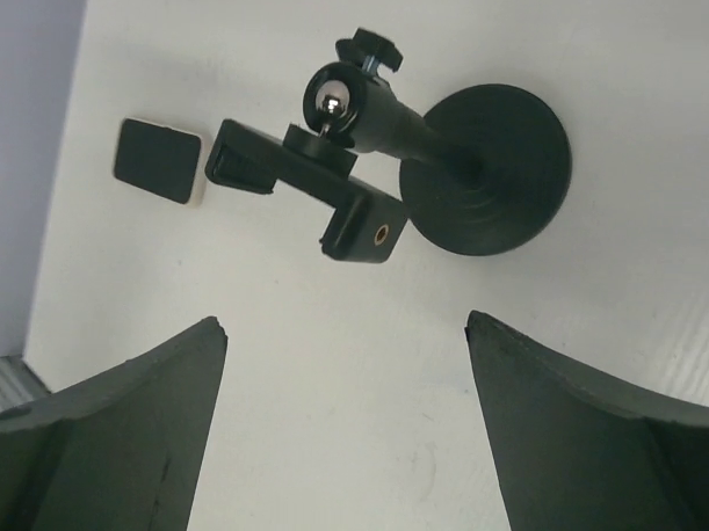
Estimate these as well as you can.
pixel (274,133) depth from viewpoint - 40 centimeters.
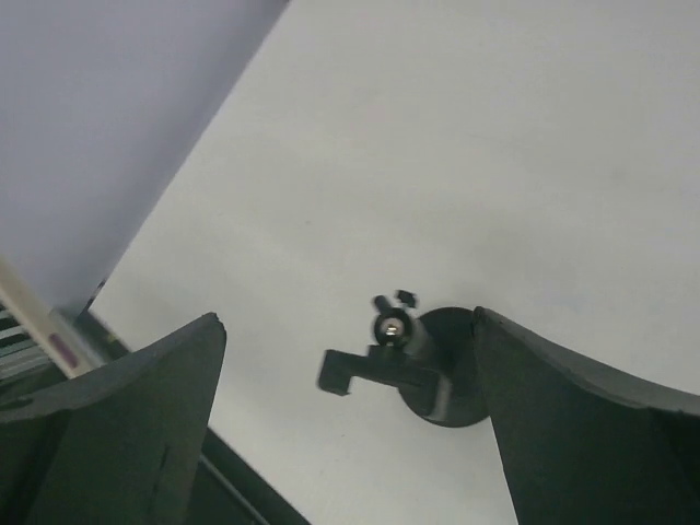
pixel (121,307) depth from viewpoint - 63 centimeters.
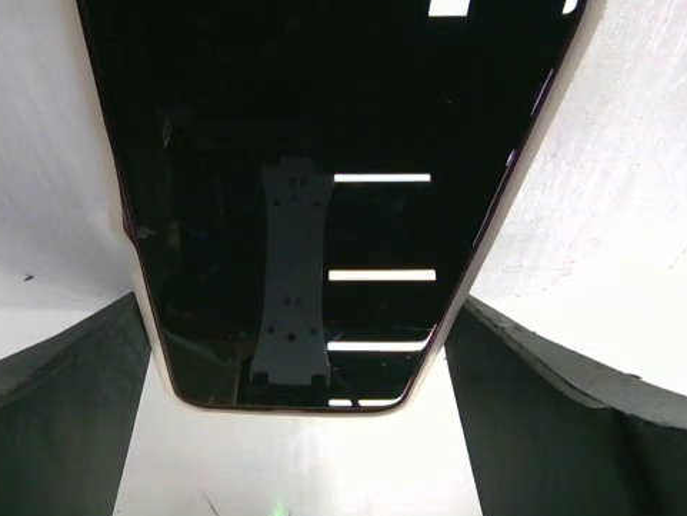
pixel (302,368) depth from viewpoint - 15 centimeters.
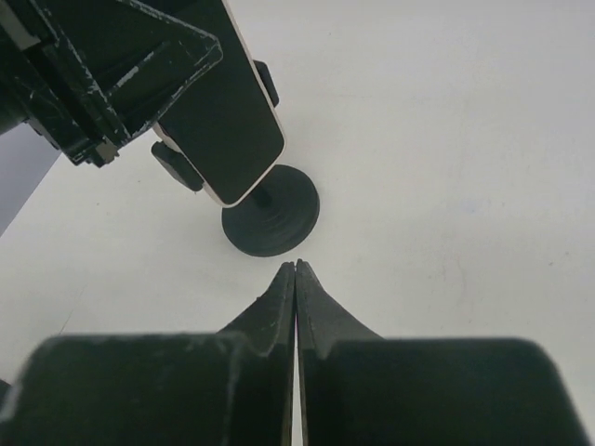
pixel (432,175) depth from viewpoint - 38 centimeters.
